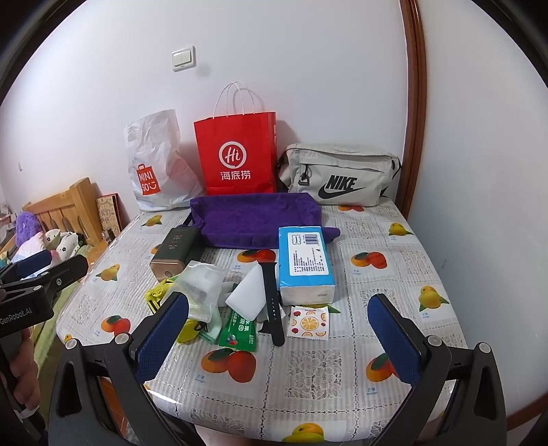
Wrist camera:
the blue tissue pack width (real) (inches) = 3.4
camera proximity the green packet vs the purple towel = green packet
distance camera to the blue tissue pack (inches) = 12.7
